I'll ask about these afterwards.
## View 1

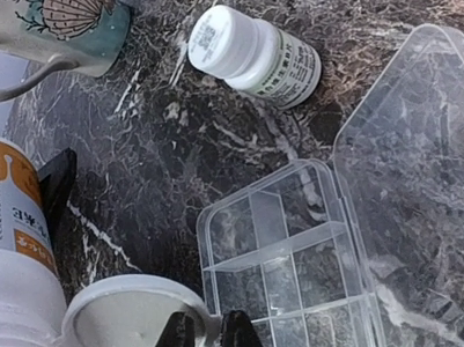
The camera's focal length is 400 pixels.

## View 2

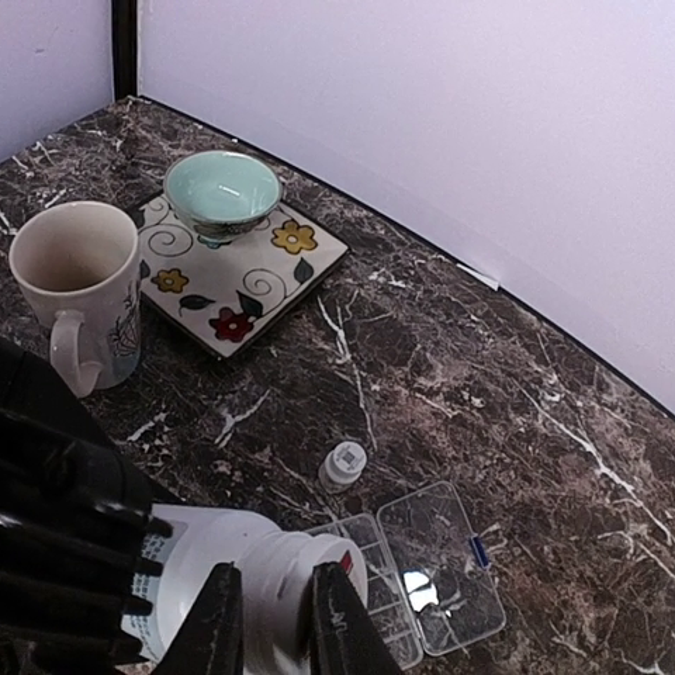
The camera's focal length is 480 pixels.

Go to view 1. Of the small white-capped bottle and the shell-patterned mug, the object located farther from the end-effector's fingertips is the shell-patterned mug.
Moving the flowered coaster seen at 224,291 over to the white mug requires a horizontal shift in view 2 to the left.
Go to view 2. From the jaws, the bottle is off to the right as seen in the photo.
